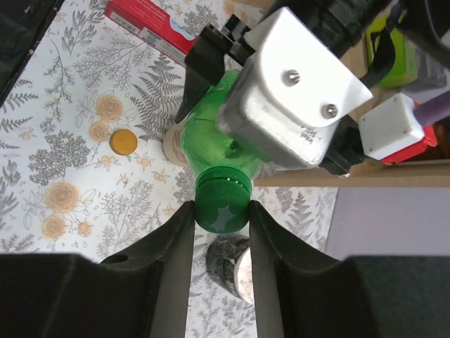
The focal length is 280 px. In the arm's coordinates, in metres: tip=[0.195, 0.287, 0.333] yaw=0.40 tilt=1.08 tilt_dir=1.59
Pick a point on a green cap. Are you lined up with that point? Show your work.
Green cap: at (222, 186)
Where the gripper would land, going straight down: (222, 207)
Gap right in the image ≈ -0.005 m
Gap up in the image ≈ 0.011 m
Image right, in the arm's axes = (cos(yaw), sin(yaw)) = (cos(0.40), sin(0.40)) = (0.921, 0.389)
Image up, in the arm's axes = (-sin(yaw), cos(yaw)) = (-0.389, 0.921)
Move = gap right · image right + gap up · image up = -0.005 · (0.921, 0.389) + 0.011 · (-0.389, 0.921) = (-0.009, 0.008) m
Goal = tip + move = (0.195, 0.287) + (-0.009, 0.008) = (0.186, 0.295) m
Length of the move = √((-0.009)² + 0.008²) = 0.012 m
Lined up (within 0.02 m)? 0.012 < 0.02, so yes
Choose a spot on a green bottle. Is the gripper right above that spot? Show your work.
Green bottle: at (226, 168)
Where the gripper would land, going straight down: (222, 207)
Gap right in the image ≈ 0.002 m
Gap up in the image ≈ 0.021 m
Image right, in the arm's axes = (cos(yaw), sin(yaw)) = (cos(0.40), sin(0.40)) = (0.921, 0.389)
Image up, in the arm's axes = (-sin(yaw), cos(yaw)) = (-0.389, 0.921)
Move = gap right · image right + gap up · image up = 0.002 · (0.921, 0.389) + 0.021 · (-0.389, 0.921) = (-0.006, 0.020) m
Goal = tip + move = (0.195, 0.287) + (-0.006, 0.020) = (0.189, 0.307) m
Length of the move = √((-0.006)² + 0.020²) = 0.021 m
Lined up (within 0.02 m)? 0.021 ≥ 0.02, so no
